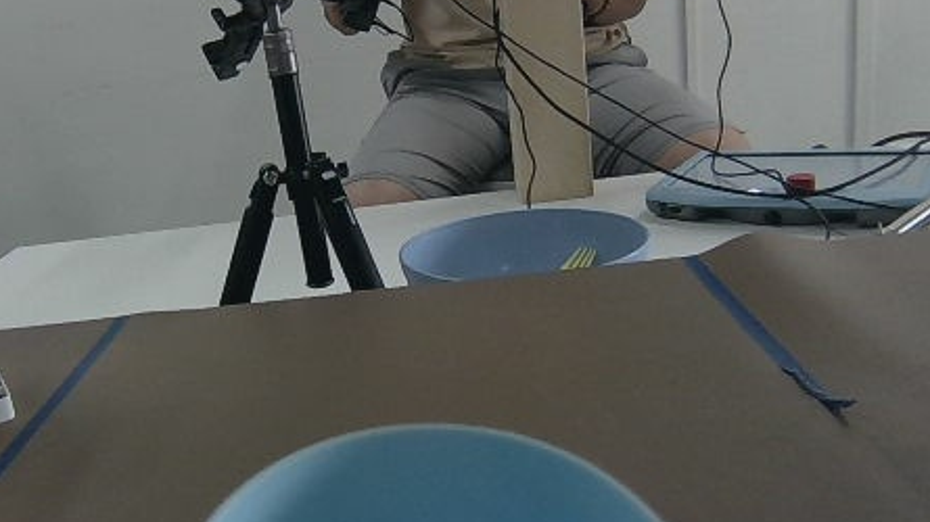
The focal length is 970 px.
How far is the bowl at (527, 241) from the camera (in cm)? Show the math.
Physical span ≈ 19.8 cm
Edges: (399, 254), (647, 230)
Apparent span = √((647 - 399)² + (254 - 230)²) = 249 px
Distance = focal length · physical span / apparent span = 970 · 19.8 / 249 = 77.1 cm
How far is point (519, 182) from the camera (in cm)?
129.1
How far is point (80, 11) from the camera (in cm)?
248.0
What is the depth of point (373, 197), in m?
1.40
